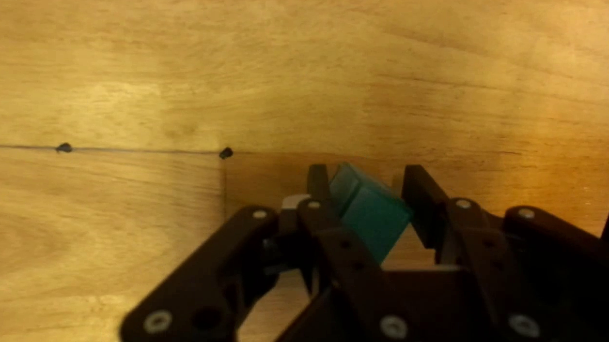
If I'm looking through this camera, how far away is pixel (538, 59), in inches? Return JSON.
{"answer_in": 7}
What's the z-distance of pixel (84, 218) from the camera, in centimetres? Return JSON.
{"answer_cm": 17}
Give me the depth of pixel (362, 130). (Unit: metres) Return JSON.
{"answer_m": 0.18}
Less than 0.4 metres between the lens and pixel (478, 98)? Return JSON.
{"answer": true}
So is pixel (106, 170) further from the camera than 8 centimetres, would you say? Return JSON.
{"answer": true}
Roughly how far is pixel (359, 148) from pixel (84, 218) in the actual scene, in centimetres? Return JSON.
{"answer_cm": 14}
